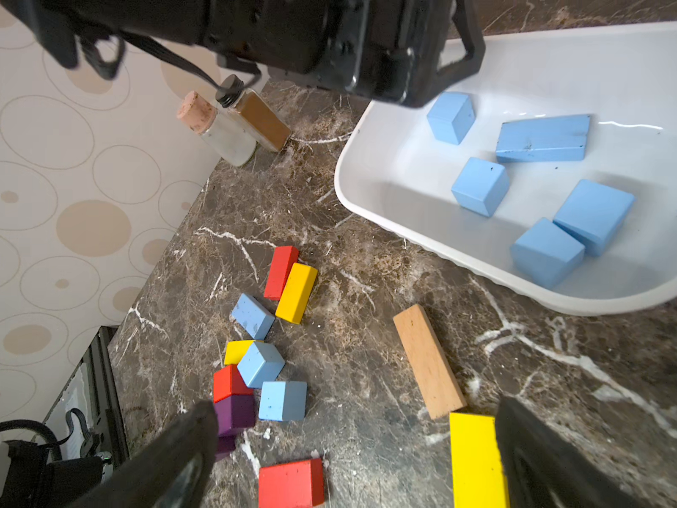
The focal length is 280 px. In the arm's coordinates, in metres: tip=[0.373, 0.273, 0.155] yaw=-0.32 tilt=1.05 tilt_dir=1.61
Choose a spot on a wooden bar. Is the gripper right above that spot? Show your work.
Wooden bar: pixel (427, 361)
Going straight down, the gripper lands at: (454, 414)
Error right in the picture ≈ -0.015 m
Error up in the picture ≈ 0.032 m
Picture right, in the arm's axes = (cos(yaw), sin(yaw)) = (cos(-0.32), sin(-0.32)) = (0.949, -0.315)
Picture up, in the arm's axes = (-sin(yaw), cos(yaw)) = (0.315, 0.949)
Move = error right * picture right + error up * picture up = -0.015 * (0.949, -0.315) + 0.032 * (0.315, 0.949) = (-0.004, 0.035) m
Target = tip + move = (0.373, 0.273) + (-0.004, 0.035) = (0.369, 0.308) m
Distance to move = sqrt((-0.004)^2 + 0.035^2) = 0.035 m
Lined up (within 0.02 m)? 0.035 >= 0.02, so no
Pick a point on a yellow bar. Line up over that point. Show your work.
Yellow bar: pixel (474, 457)
Going straight down, the gripper lands at: (454, 414)
Error right in the picture ≈ 0.008 m
Error up in the picture ≈ -0.022 m
Picture right, in the arm's axes = (cos(yaw), sin(yaw)) = (cos(-0.32), sin(-0.32)) = (0.949, -0.315)
Picture up, in the arm's axes = (-sin(yaw), cos(yaw)) = (0.315, 0.949)
Move = error right * picture right + error up * picture up = 0.008 * (0.949, -0.315) + (-0.022) * (0.315, 0.949) = (0.001, -0.023) m
Target = tip + move = (0.373, 0.273) + (0.001, -0.023) = (0.374, 0.250) m
Distance to move = sqrt(0.001^2 + (-0.023)^2) = 0.023 m
Lined up before moving (within 0.02 m)? 0.023 >= 0.02, so no
